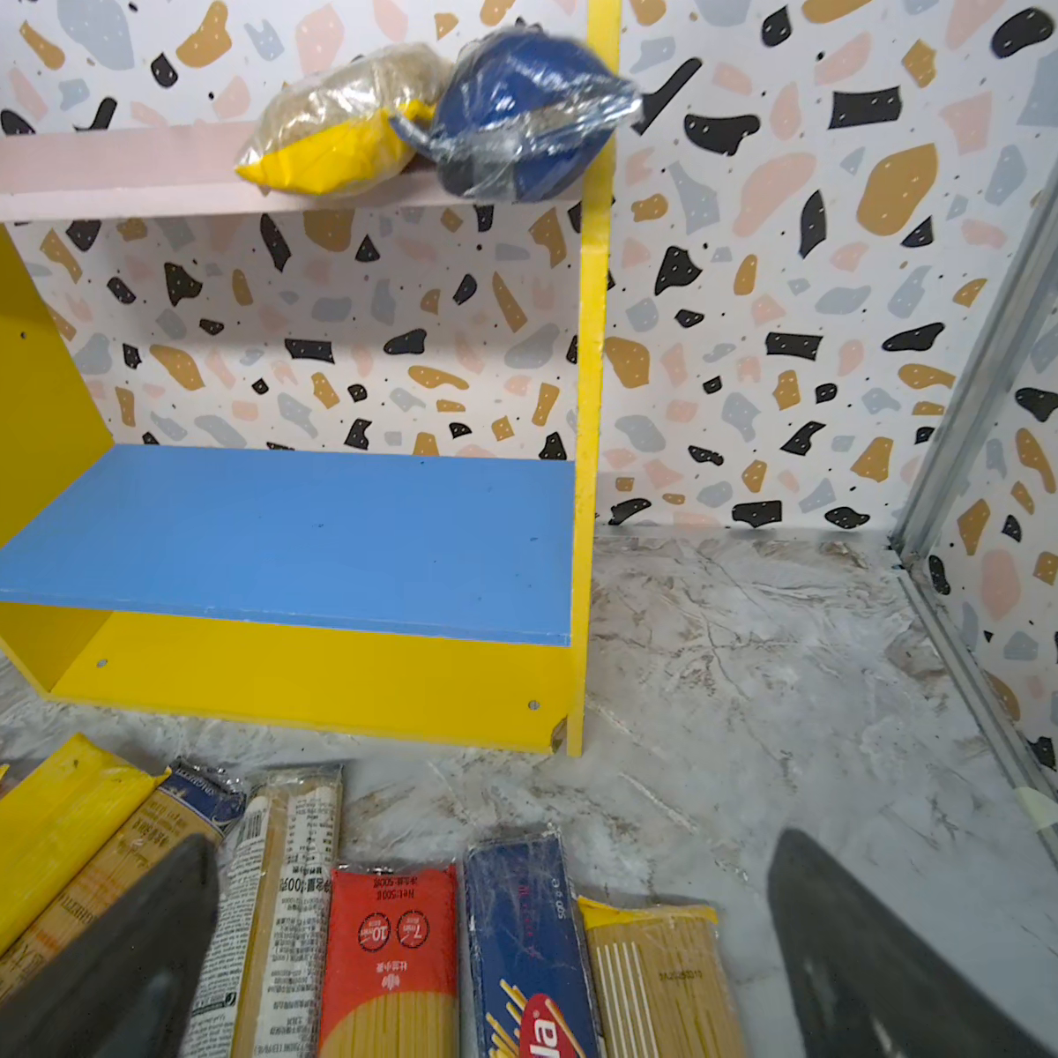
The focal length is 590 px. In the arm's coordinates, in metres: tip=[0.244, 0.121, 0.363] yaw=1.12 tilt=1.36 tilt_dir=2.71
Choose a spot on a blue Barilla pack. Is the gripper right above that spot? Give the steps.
Blue Barilla pack: at (534, 1019)
Spot straight below the gripper: below the picture
Error right in the picture ≈ 0.002 m
Error up in the picture ≈ 0.054 m
Picture right, in the arm's axes = (cos(yaw), sin(yaw)) = (cos(1.12), sin(1.12)) = (0.436, 0.900)
Picture up, in the arm's axes = (-sin(yaw), cos(yaw)) = (-0.900, 0.436)
Move = error right · picture right + error up · picture up = 0.002 · (0.436, 0.900) + 0.054 · (-0.900, 0.436) = (-0.048, 0.025) m
New position = tip + move = (0.244, 0.121) + (-0.048, 0.025) = (0.196, 0.146) m
Distance to move = √((-0.048)² + 0.025²) = 0.054 m
Lined up (within 0.02 m)? 0.054 ≥ 0.02, so no
